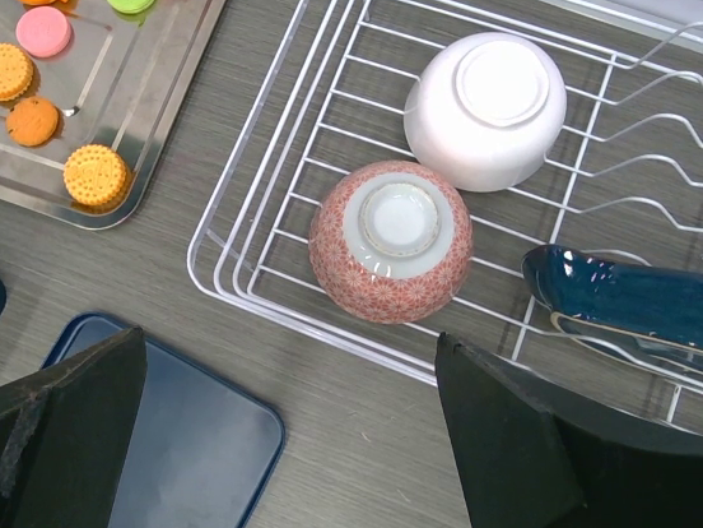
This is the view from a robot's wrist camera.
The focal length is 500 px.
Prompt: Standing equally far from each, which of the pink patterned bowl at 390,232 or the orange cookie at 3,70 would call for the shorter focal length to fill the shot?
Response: the pink patterned bowl

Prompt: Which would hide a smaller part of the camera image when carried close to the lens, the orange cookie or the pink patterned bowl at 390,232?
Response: the orange cookie

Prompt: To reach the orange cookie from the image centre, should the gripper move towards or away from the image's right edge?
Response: away from

